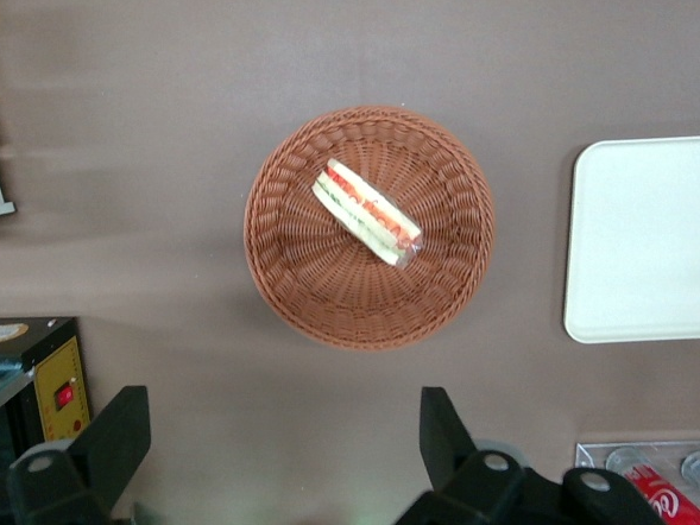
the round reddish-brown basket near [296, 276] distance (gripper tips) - 17 inches
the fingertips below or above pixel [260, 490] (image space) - above
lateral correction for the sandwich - right
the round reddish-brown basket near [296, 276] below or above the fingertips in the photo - above
